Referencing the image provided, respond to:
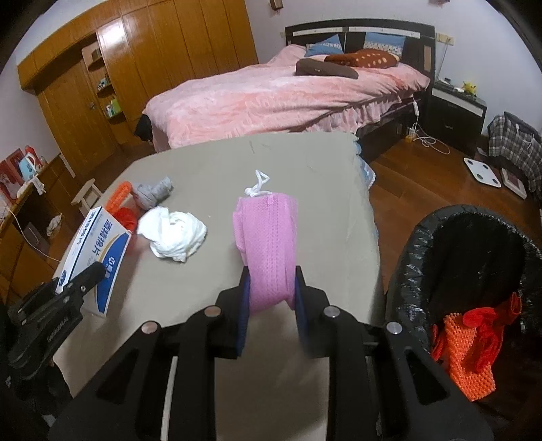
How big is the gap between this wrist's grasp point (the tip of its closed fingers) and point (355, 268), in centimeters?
9.0

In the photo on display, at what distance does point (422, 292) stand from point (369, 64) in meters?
1.557

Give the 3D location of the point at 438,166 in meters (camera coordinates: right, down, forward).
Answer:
(1.085, -0.365, 0.988)

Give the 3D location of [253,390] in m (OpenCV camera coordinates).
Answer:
(-0.014, 0.128, 0.119)

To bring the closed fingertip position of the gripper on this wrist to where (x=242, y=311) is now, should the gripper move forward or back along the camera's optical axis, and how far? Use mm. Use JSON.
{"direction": "back", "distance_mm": 48}

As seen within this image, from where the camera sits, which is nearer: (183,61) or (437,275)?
(437,275)

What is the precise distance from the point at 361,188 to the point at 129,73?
3.168 metres

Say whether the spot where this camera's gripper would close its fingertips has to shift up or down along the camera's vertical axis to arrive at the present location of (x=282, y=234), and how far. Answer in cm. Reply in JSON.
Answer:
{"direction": "up", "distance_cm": 3.0}

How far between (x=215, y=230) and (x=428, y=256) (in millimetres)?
227

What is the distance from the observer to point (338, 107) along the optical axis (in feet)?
2.375

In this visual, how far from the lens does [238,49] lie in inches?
96.03

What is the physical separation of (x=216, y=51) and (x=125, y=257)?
11.139ft

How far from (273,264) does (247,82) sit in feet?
3.542

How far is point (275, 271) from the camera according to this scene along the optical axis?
107 mm

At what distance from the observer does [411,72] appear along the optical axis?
1.025 metres

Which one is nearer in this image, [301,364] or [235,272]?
[301,364]

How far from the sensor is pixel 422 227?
6.34 inches

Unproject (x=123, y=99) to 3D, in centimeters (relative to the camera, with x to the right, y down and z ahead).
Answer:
(-201.1, -166.6, 189.5)

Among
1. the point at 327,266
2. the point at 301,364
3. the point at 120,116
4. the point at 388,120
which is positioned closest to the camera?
the point at 301,364

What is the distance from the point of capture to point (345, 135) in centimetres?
36.1

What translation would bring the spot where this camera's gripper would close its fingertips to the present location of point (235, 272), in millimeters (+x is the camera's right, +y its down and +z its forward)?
(-37, 13, 70)

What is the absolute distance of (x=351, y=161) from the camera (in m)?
0.297

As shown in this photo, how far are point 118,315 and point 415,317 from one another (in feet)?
0.956

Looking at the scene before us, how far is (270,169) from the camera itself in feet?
1.011

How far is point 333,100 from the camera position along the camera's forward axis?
701 millimetres

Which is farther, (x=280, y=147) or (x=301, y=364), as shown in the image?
(x=280, y=147)

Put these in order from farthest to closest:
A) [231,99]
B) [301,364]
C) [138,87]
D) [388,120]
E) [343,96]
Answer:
[138,87]
[388,120]
[343,96]
[231,99]
[301,364]
